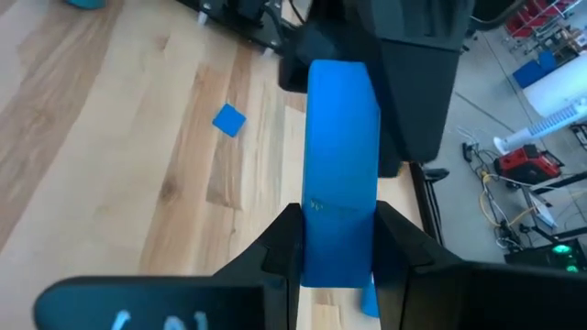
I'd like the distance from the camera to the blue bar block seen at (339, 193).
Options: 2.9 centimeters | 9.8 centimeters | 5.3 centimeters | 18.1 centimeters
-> 9.8 centimeters
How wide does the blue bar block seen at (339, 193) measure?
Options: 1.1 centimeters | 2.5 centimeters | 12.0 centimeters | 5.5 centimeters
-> 2.5 centimeters
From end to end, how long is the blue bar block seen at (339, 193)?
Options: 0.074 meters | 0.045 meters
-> 0.074 meters
